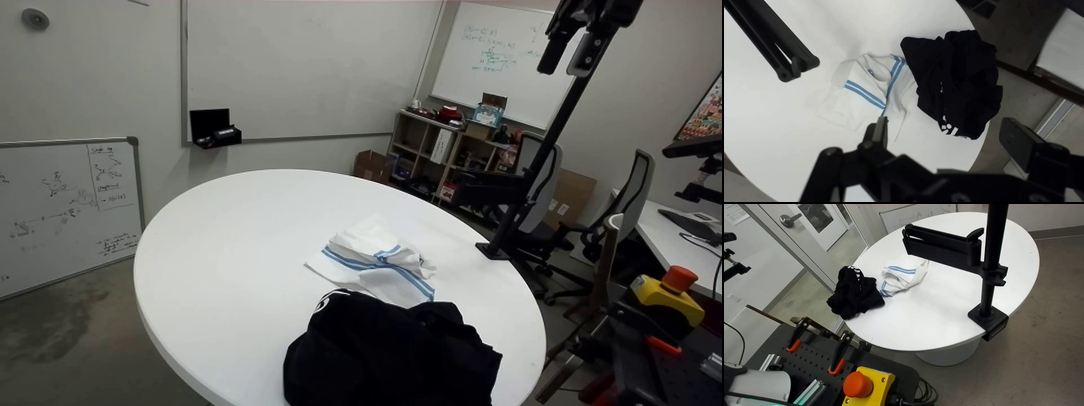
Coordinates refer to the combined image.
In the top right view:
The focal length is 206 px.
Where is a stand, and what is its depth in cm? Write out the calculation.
Position in the image: (766, 31)
Edges: (754, 45), (784, 23)
Size in pixels = √((784 − 754)² + (45 − 23)²) = 37 px
True size ≈ 6.3 cm
Distance = focal length × true size / size in pixels = 206 × 6.3 / 37 = 35.1 cm
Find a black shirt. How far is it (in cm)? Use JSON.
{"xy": [960, 79], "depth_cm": 51.9}
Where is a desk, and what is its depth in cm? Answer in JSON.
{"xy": [766, 120], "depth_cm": 66.7}
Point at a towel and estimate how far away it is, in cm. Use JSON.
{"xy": [864, 103], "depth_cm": 59.7}
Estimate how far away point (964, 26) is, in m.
0.54
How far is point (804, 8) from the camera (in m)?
0.55
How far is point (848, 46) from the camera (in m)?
0.58
